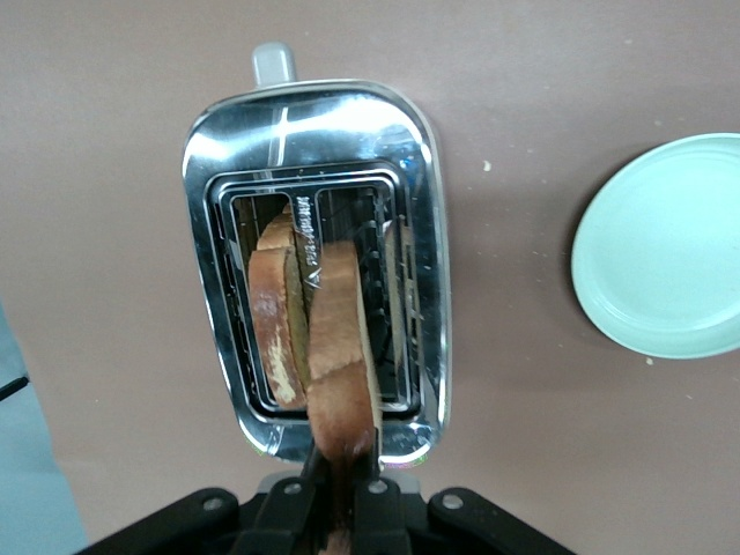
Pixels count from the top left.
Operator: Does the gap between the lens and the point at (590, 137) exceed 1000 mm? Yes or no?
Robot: no
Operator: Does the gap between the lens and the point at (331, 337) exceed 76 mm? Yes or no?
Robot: yes
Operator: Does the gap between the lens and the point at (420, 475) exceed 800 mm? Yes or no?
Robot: no
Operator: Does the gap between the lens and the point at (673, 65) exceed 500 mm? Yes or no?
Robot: no
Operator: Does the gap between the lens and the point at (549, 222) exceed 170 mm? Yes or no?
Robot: yes
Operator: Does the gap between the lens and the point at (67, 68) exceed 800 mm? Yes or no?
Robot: no
